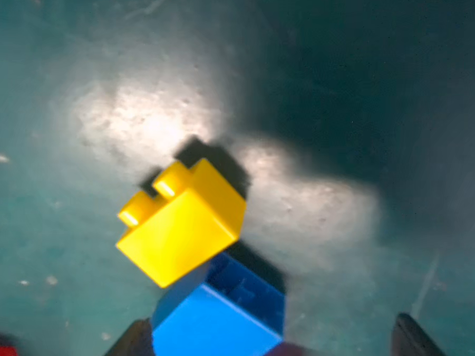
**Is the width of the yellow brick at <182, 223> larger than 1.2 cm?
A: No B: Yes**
B

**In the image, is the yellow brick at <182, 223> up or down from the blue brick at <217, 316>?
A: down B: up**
B

